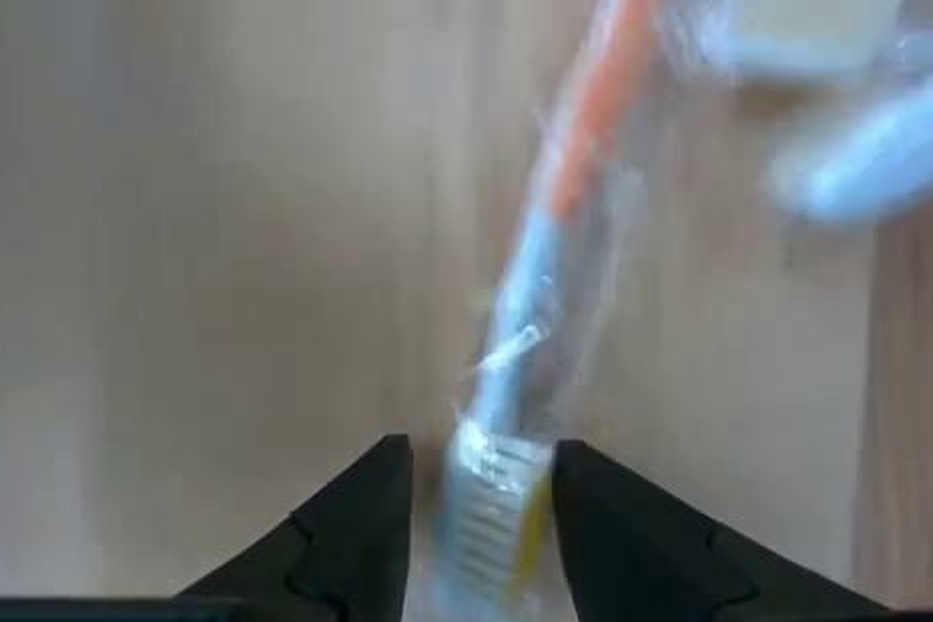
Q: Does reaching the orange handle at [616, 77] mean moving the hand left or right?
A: With the gripper as reference, the orange handle at [616, 77] sits to the right.
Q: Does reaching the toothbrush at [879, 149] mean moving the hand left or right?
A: With the gripper as reference, the toothbrush at [879, 149] sits to the right.
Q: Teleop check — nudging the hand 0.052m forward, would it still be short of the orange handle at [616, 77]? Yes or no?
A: No.
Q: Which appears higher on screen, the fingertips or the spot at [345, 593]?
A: In the photo, the fingertips appear higher than the spot at [345, 593].
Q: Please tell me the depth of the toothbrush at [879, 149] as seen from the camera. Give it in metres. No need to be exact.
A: The estimated depth of the toothbrush at [879, 149] from the camera is 0.10m.
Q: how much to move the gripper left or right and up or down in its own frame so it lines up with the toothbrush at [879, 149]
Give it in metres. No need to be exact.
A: In the gripper's own frame, pointing the fingers straight at the toothbrush at [879, 149] calls for a shift of 0.06m right and 0.05m up.
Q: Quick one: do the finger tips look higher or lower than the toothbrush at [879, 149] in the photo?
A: The finger tips are lower in the photo.
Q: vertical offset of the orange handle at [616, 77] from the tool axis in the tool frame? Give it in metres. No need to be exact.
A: The up/down move of the end effector in its own frame that lines it up with the orange handle at [616, 77] is 0.06m up.
